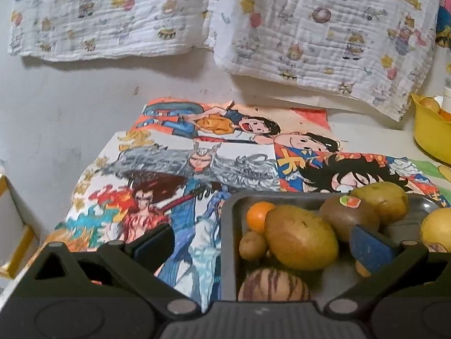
A gripper closing on the large green-brown fruit near [300, 238] needs an opening of about 64 millimetres.
From the lens, the yellow round fruit near [446, 227] is about 245 millimetres away.
The image puts the grey metal tray at a depth of 230 millimetres.
The estimated depth of the large green-brown fruit near [300, 238] from the camera is 219 millimetres.
